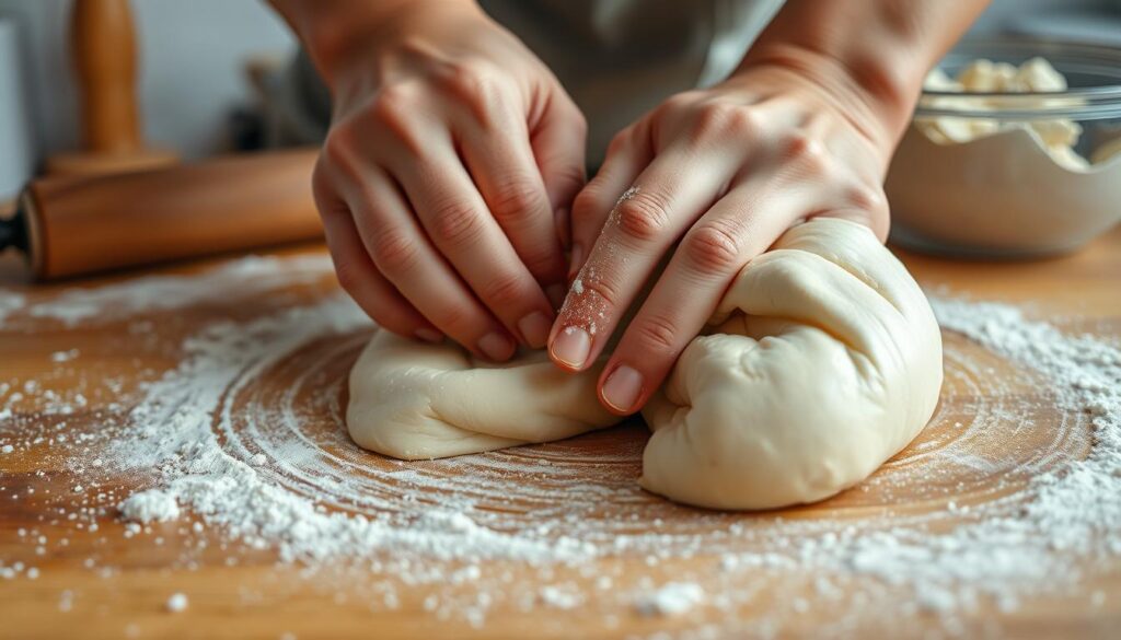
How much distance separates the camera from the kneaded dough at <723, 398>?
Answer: 23.6 inches
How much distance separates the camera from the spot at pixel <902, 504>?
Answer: 23.8 inches
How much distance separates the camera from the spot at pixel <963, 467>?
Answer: 24.9 inches
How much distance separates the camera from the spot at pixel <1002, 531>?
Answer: 23.0 inches
